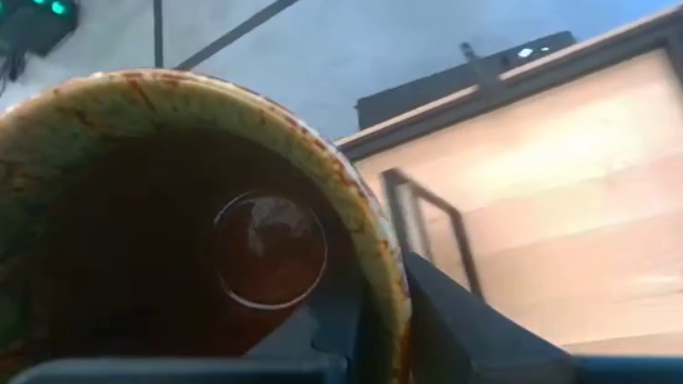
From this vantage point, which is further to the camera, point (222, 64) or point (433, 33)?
point (222, 64)

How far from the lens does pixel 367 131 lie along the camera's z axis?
0.503m

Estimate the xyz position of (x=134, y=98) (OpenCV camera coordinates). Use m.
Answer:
(-0.044, -0.020, 0.088)

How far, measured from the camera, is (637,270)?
1.106 feet

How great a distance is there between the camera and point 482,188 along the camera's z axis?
0.424 metres

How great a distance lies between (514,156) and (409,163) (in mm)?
115

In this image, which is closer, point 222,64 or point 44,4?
point 222,64

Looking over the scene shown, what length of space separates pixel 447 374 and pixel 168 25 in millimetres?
2618

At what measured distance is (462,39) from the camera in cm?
135.9

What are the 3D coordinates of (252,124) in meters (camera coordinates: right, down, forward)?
(-0.017, -0.013, 0.081)

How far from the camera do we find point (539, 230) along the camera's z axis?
15.20 inches

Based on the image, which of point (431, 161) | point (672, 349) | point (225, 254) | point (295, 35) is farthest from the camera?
point (295, 35)

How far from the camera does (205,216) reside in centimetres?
15.4

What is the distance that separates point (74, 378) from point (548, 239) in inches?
16.11

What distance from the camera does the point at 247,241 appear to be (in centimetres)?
16.1

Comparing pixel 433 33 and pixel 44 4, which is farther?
pixel 44 4

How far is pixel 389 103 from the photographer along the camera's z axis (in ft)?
3.002

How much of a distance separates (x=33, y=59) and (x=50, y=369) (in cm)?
416.7

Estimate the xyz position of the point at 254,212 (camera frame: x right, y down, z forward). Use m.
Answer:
(-0.034, 0.008, 0.161)

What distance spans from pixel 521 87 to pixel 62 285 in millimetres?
414

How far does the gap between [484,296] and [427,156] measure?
0.165 meters

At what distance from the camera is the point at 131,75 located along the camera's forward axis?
3.19 inches

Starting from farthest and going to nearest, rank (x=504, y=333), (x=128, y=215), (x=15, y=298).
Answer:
(x=128, y=215) > (x=15, y=298) > (x=504, y=333)
